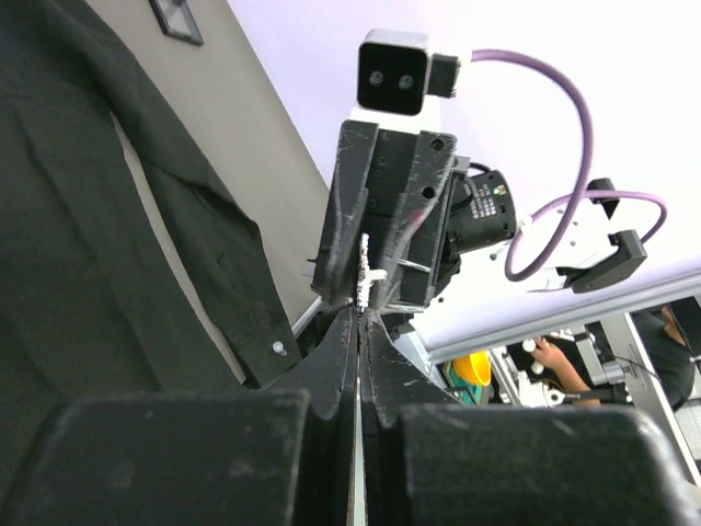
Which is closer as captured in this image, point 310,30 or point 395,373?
point 395,373

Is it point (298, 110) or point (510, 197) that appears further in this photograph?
point (298, 110)

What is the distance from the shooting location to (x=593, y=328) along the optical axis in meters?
0.977

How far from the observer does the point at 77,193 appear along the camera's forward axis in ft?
1.250

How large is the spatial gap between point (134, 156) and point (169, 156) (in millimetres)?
35

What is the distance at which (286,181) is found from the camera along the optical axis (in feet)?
2.313

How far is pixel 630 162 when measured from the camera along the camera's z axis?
694 mm

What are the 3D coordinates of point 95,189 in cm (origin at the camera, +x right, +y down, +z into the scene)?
(-24.5, -7.0, 39.9)

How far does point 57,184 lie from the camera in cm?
36.8

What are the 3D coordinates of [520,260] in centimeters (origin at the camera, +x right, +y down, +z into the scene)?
(16.2, -0.3, 41.9)

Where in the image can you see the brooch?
[365, 269]

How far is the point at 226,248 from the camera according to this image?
52.0cm

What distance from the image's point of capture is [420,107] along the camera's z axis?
0.868 ft

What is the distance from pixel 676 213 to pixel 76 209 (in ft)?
2.783

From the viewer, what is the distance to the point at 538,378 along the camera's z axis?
4.843ft

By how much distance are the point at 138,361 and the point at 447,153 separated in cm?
31.6

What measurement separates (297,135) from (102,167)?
43.3cm
